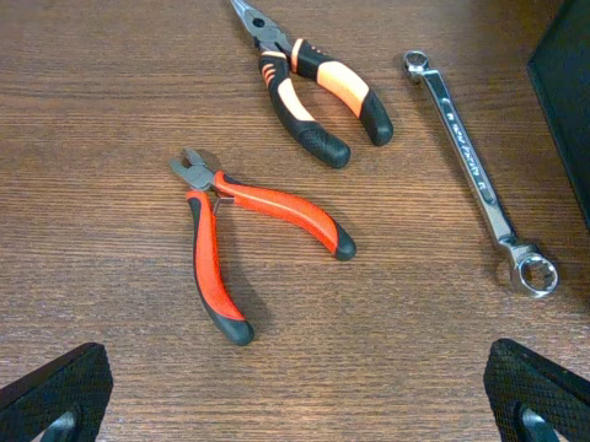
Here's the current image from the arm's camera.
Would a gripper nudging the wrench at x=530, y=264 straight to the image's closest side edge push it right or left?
right
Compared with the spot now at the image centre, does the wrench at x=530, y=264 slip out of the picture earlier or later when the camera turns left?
earlier
